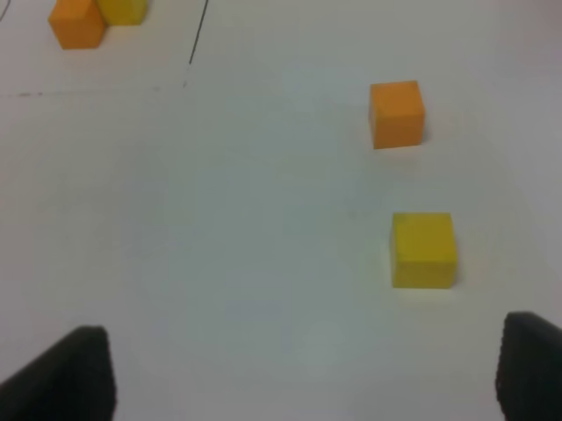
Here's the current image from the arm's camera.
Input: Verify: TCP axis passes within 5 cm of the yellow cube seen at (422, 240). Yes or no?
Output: No.
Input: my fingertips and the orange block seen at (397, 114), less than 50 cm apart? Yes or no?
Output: Yes.
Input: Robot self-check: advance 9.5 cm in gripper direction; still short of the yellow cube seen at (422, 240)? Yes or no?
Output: Yes.
